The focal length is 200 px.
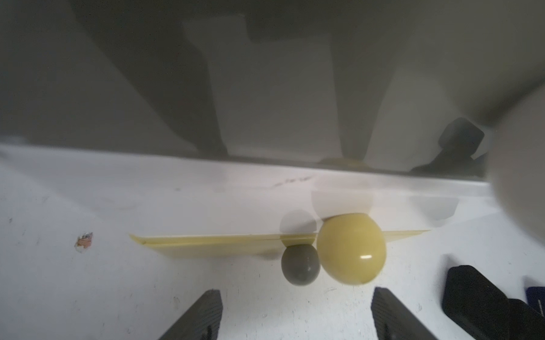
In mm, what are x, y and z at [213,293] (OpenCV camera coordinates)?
(-25, 51, 89)

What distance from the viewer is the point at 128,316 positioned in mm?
146

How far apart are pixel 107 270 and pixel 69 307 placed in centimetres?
2.5

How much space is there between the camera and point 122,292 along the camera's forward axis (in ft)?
0.496

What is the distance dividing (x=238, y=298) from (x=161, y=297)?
0.185ft

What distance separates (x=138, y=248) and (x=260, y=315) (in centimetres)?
10.8

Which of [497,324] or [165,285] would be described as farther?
[497,324]

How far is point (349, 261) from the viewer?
9.1 centimetres

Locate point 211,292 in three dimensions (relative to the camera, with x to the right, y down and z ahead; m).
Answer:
(-0.026, 0.050, 0.088)

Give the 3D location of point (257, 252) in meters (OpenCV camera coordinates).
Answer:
(-0.012, 0.069, 0.177)

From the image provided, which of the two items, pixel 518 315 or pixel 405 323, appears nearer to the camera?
pixel 405 323

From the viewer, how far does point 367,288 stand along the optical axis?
0.619 ft

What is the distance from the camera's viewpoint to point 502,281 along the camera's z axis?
8.90 inches

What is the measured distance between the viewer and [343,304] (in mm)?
178

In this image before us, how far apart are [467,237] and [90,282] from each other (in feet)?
1.292

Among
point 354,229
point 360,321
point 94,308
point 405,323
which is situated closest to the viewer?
point 405,323

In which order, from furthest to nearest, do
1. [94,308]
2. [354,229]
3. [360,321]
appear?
1. [360,321]
2. [94,308]
3. [354,229]

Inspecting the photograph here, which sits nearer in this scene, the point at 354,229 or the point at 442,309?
the point at 354,229

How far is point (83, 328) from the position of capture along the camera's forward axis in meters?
0.140

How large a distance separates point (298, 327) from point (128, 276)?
13.7cm

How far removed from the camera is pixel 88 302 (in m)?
0.145

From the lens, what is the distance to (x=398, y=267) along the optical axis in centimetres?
20.5

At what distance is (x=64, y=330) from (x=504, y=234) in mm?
480
